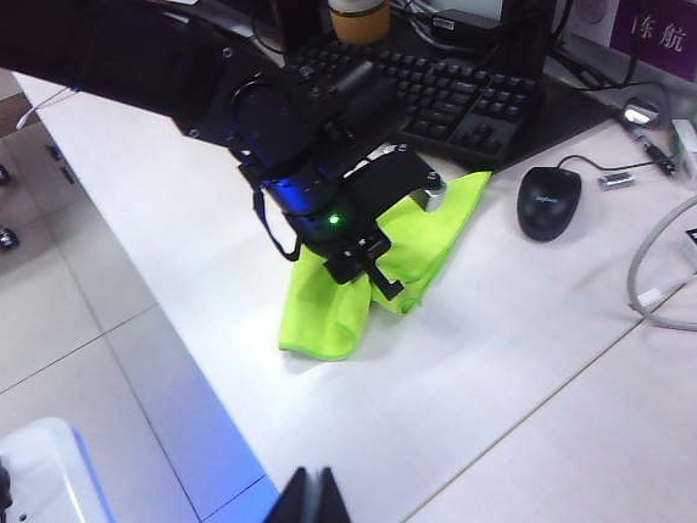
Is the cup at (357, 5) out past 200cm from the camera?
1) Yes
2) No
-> 2)
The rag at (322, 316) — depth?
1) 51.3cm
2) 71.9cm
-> 1)
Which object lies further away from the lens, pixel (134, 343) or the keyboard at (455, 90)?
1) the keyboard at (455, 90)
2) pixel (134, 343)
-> 2)
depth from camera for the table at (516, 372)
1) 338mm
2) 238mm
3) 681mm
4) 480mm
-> 4)
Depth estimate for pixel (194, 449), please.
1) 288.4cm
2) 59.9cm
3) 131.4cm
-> 3)
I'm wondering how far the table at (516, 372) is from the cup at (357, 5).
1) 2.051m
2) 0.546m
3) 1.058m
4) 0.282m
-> 2)
